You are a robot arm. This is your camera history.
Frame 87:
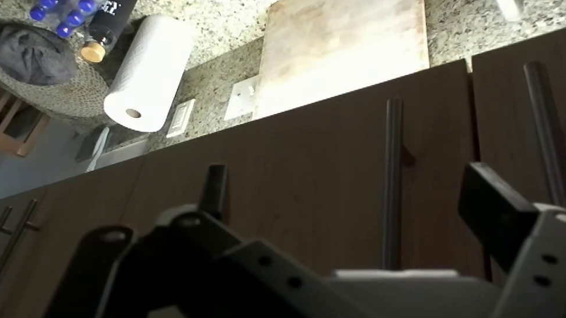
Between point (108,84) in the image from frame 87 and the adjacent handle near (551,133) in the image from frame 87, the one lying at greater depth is point (108,84) in the image from frame 87.
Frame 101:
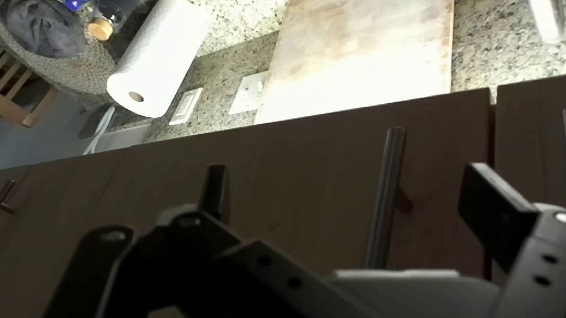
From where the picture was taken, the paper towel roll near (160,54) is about 1025 mm away.
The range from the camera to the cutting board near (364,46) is 783 mm.
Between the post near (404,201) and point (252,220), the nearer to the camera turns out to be the post near (404,201).
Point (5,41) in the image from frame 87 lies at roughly 1072 mm from the camera.
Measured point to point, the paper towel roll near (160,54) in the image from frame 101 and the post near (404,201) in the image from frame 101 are 893 mm apart.
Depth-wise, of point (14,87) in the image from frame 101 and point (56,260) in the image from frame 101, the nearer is point (56,260) in the image from frame 101.
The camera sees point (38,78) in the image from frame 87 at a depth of 1180 mm.
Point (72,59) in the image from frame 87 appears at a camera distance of 1135 mm.
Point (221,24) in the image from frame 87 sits 1142 mm from the camera.
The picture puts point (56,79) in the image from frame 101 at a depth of 1375 mm.
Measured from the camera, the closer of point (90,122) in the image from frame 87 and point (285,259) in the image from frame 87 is point (285,259) in the image from frame 87.
